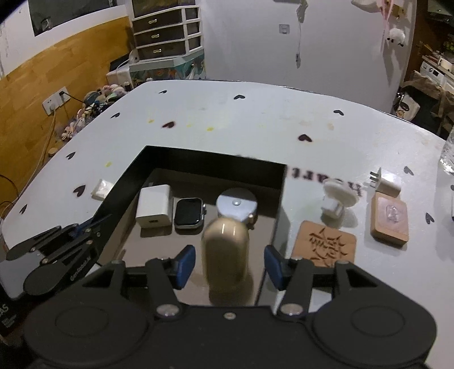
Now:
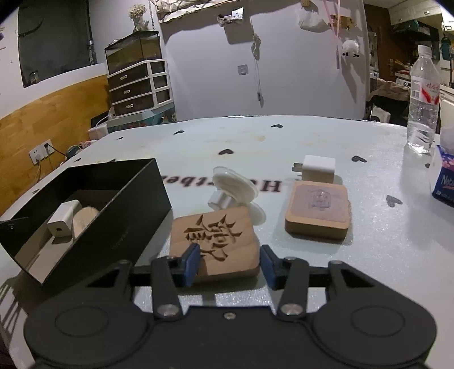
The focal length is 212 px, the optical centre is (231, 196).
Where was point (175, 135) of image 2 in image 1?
[236, 100]
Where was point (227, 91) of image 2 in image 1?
[264, 46]
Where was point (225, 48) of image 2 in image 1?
[268, 5]
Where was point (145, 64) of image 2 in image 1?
[180, 10]
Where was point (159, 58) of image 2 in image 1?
[193, 4]
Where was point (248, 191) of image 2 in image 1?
[353, 202]
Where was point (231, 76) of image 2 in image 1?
[271, 33]
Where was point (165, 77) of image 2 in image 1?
[197, 23]
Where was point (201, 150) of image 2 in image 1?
[278, 130]
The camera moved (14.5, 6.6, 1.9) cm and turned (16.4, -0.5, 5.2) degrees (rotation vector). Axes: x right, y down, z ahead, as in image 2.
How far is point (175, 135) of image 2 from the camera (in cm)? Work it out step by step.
Same point in image 1: (236, 100)
Lens distortion: too large to triangulate
Estimated depth ≈ 50.7 cm
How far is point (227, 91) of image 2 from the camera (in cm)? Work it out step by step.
Same point in image 1: (264, 46)
Lens distortion: too large to triangulate
Estimated depth ≈ 106.2 cm
